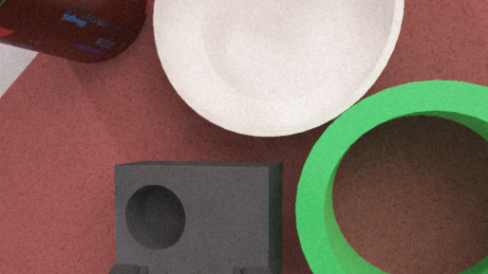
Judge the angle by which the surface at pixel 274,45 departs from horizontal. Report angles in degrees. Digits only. 0
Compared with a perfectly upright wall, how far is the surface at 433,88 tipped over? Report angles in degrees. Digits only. 90
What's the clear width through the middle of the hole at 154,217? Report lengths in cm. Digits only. 3
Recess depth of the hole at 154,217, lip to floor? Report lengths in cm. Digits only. 2
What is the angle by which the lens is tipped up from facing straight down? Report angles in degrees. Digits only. 14
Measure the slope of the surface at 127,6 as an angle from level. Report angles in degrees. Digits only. 90
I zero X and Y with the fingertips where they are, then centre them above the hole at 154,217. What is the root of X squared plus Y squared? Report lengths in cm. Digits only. 5
